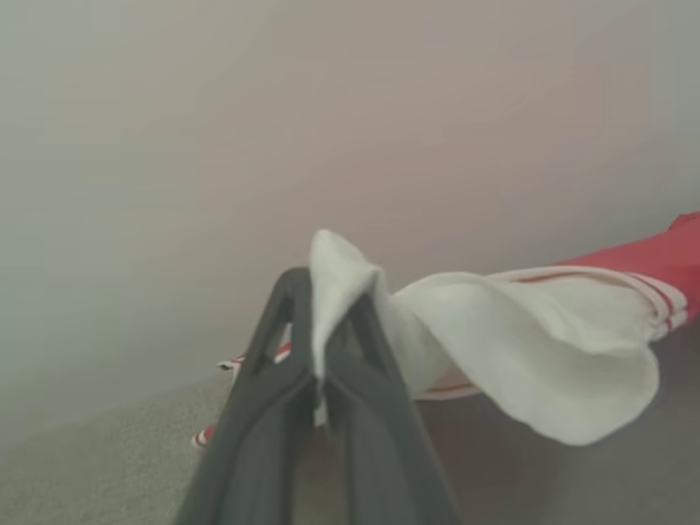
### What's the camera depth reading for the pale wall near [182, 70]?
38.4 centimeters

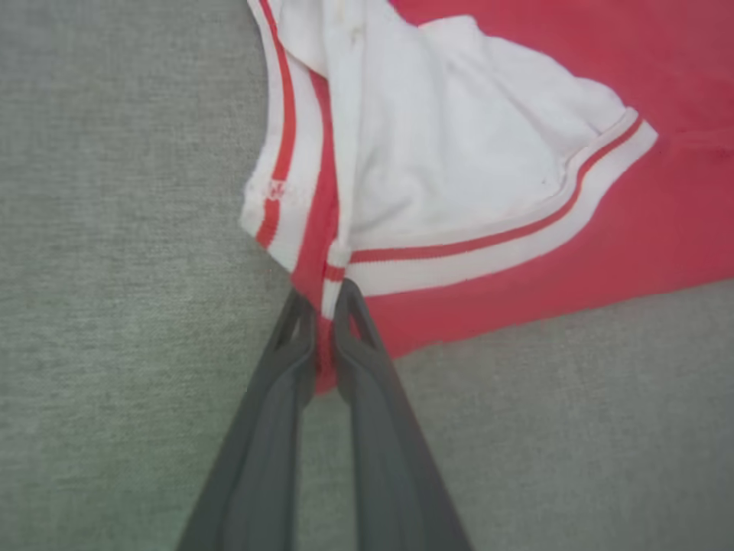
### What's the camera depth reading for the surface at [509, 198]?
13.7 centimeters

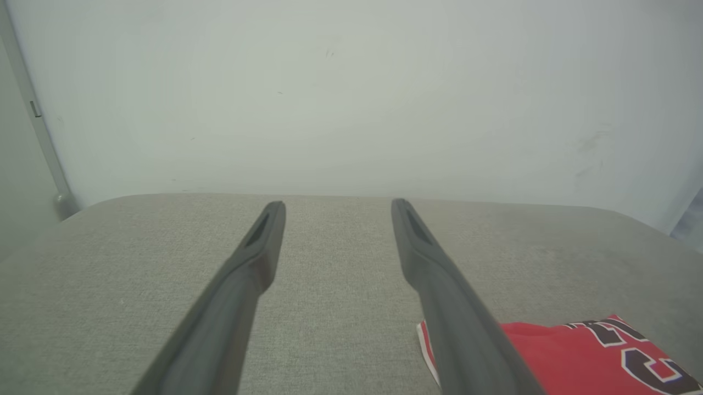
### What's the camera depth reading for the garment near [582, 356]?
21.5 centimeters

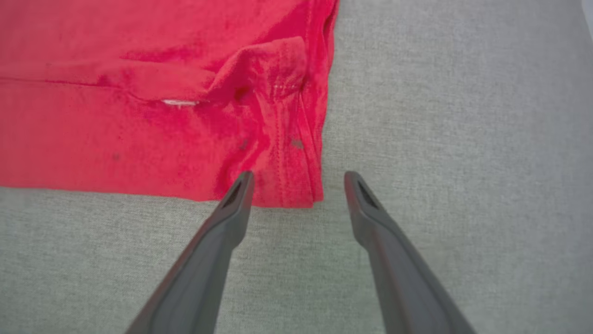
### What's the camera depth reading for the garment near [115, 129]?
13.3 centimeters

